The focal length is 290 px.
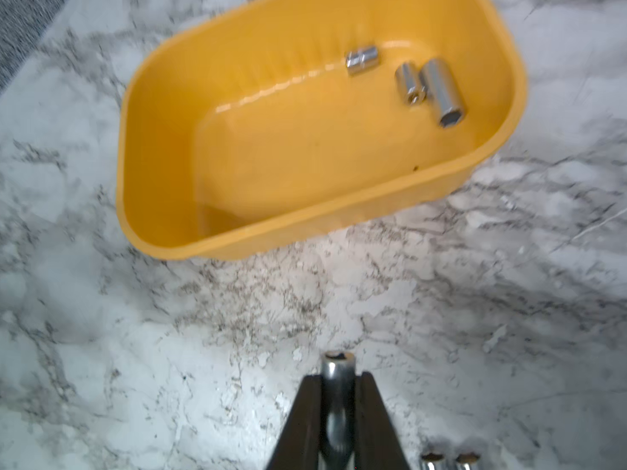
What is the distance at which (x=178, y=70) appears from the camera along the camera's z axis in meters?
0.23

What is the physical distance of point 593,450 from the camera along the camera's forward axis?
13.5 centimetres

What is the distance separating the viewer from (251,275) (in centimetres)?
22.0

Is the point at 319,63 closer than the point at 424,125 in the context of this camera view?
No

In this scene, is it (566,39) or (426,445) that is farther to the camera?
(566,39)

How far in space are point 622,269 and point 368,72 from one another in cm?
21.4

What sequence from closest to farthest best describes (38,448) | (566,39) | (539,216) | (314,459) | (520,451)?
1. (314,459)
2. (520,451)
3. (539,216)
4. (566,39)
5. (38,448)

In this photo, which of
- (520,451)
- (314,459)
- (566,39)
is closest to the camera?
(314,459)

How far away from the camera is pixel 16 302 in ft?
0.93

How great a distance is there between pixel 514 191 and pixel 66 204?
1.297ft

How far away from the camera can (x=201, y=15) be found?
0.33 m

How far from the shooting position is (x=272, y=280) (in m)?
0.21

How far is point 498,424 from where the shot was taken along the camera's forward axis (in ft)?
0.49

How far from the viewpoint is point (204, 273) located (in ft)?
0.76

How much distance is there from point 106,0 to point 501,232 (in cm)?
53.2

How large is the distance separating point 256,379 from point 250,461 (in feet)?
0.14

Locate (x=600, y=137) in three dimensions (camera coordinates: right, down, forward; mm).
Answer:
(190, -60, 172)

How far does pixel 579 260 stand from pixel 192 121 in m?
0.30

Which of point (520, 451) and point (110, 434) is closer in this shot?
point (520, 451)

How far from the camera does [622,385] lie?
13.8cm

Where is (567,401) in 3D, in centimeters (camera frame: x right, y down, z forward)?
(13.7, 8.4, 14.3)

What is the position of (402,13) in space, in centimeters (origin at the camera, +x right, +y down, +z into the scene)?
(6.9, -15.9, 21.2)

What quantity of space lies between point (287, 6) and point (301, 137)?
8.5 centimetres
